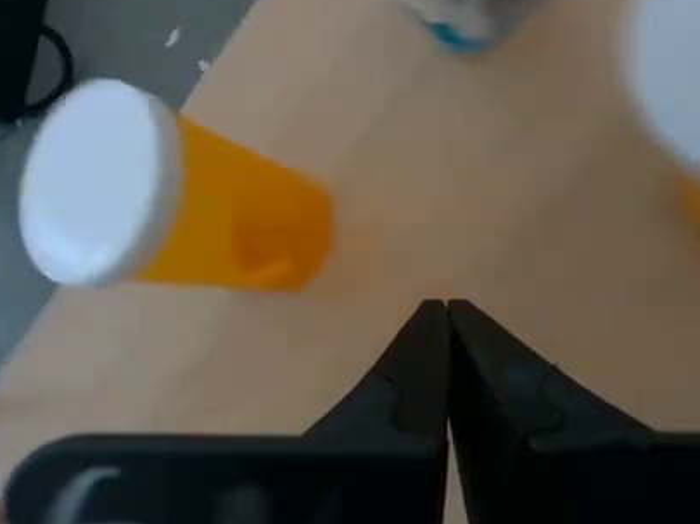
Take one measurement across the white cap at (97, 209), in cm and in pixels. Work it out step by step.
Real size: about 4.1 cm
Edge pixels: (90, 285), (110, 80)
Size in pixels = sqrt((110 - 90)^2 + (285 - 80)^2) = 206 px
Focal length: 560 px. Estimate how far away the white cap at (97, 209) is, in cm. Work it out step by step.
Depth = focal length * real size / size in pixels = 560 * 4.1 / 206 = 11.1 cm
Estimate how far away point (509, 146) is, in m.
0.141
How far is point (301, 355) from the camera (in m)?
0.159
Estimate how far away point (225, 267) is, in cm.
12.9
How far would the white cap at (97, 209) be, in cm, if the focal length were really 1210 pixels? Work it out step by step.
Depth = focal length * real size / size in pixels = 1210 * 4.1 / 206 = 24.1 cm
